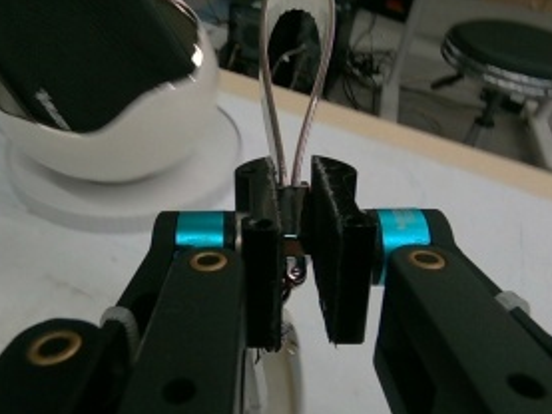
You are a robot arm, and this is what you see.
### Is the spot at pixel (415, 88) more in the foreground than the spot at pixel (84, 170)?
no

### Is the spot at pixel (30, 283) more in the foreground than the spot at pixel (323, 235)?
no

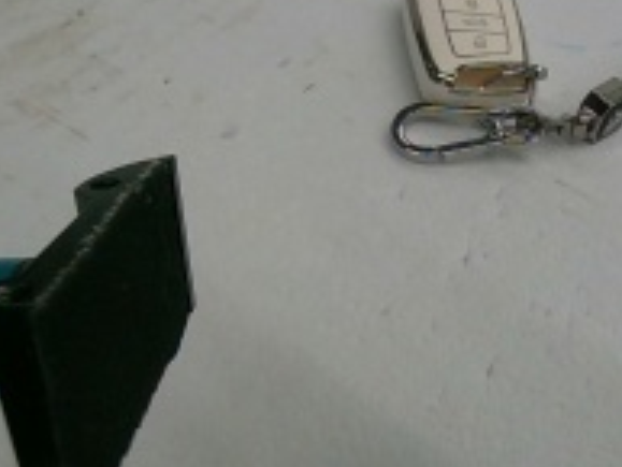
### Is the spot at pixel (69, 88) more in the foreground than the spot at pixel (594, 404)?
no

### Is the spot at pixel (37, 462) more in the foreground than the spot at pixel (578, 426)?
yes

